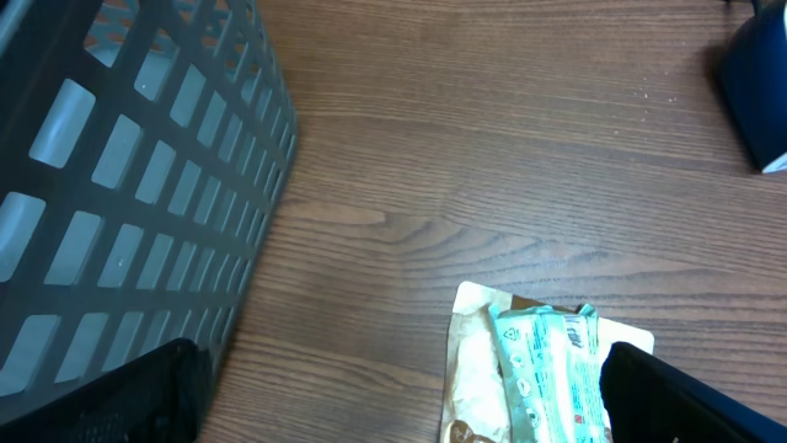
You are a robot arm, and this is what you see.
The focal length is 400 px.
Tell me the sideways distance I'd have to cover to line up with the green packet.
10.9 cm to the right.
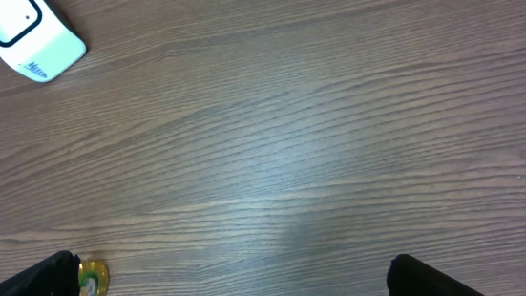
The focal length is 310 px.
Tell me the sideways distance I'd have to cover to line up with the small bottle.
18.4 cm to the left.
